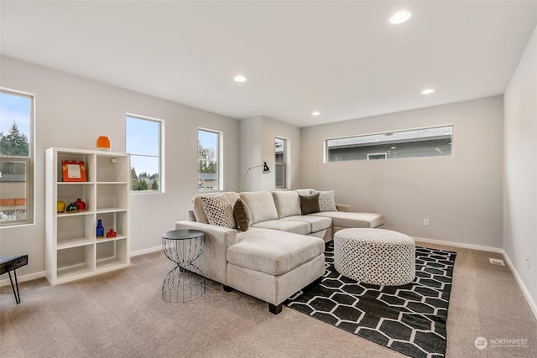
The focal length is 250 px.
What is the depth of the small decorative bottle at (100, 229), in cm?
318.9
